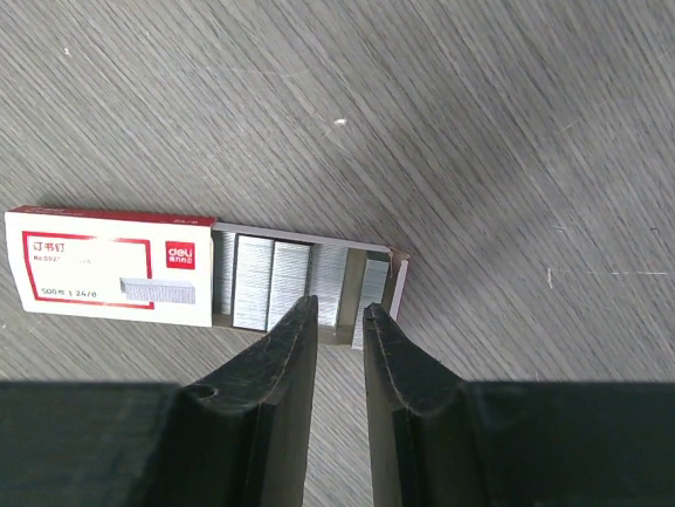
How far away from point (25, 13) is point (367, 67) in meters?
0.110

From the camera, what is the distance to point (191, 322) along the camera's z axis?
0.169 metres

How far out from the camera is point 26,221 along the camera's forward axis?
0.154 m

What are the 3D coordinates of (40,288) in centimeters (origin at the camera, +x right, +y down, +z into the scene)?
(-10.5, 1.2, 16.2)

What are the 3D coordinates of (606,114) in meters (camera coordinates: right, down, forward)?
(0.089, -0.046, 0.149)

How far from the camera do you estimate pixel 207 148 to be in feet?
0.519

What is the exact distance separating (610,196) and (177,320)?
161mm

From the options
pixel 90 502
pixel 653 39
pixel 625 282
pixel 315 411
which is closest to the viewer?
pixel 90 502

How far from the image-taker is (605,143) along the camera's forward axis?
0.498ft

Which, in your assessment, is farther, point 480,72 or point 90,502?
point 480,72

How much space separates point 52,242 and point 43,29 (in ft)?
0.225

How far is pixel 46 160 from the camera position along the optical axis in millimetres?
162

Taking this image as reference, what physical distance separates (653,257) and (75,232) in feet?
0.672

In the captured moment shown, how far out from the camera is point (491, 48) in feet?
0.472

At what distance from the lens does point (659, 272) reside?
166mm

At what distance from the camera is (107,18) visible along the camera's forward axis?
0.146 m

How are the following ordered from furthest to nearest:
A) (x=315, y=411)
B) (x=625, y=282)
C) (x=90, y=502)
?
(x=315, y=411) > (x=625, y=282) > (x=90, y=502)

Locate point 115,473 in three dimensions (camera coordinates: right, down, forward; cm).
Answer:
(-1.5, 1.5, 3.1)

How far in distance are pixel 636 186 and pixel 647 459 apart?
0.511ft

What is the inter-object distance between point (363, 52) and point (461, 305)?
0.317 ft

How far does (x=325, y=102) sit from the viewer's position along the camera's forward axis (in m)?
0.152

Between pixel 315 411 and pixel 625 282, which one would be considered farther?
pixel 315 411
